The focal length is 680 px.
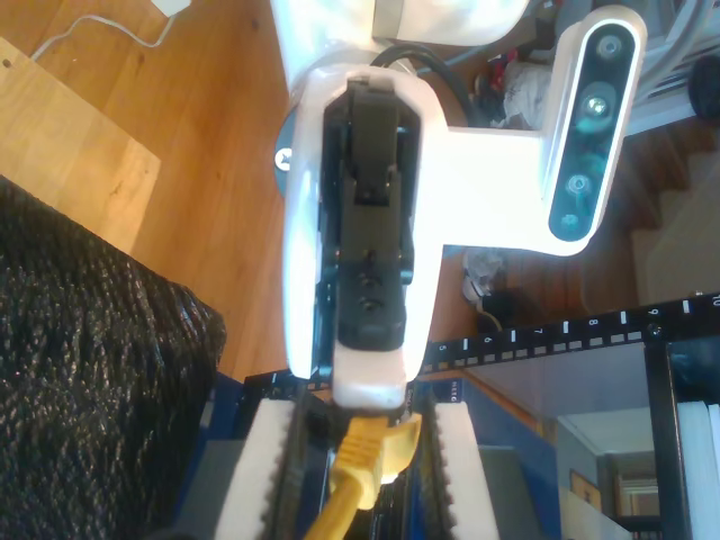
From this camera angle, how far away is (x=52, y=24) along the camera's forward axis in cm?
166.8

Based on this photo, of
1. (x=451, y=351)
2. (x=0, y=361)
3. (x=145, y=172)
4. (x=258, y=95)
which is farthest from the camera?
(x=258, y=95)

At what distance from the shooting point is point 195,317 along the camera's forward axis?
631 mm

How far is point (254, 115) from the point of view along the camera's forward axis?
2.24m

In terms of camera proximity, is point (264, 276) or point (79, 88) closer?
point (79, 88)

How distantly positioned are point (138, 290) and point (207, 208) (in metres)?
1.44

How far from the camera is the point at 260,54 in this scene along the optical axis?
91.46 inches

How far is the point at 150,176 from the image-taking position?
75.2 cm

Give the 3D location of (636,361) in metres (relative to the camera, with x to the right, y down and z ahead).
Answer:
(0.208, 0.073, 0.535)

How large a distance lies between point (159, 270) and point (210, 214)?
26.6 cm

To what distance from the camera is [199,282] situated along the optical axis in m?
1.91

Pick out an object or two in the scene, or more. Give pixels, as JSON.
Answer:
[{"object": "yellow boot", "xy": [369, 457]}]

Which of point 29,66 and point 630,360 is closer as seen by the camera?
point 630,360

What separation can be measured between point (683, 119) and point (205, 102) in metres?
2.85

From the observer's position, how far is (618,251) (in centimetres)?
383.3

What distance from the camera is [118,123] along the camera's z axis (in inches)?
70.15

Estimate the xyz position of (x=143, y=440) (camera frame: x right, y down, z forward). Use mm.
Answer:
(-184, 141, 564)

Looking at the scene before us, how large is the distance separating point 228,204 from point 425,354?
5.044 ft
